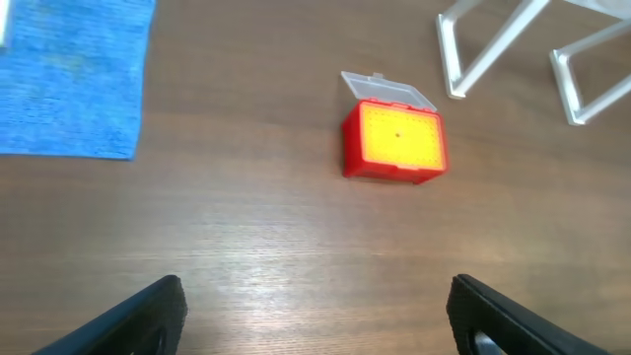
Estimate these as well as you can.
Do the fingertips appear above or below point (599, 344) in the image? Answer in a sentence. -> The fingertips appear above point (599, 344) in the image.
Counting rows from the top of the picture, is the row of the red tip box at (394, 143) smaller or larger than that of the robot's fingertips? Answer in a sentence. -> The row number is smaller for the red tip box at (394, 143).
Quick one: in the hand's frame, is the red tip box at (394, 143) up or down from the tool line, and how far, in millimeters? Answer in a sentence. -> In gripper coordinates, the vertical correction needed to align with the red tip box at (394, 143) is 64 millimeters down.
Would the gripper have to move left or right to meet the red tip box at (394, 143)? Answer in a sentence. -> In the photo, the red tip box at (394, 143) is found to the right of the gripper.
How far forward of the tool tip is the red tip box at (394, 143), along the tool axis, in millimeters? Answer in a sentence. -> The axial distance from the jaws to the red tip box at (394, 143) is 309 millimeters.
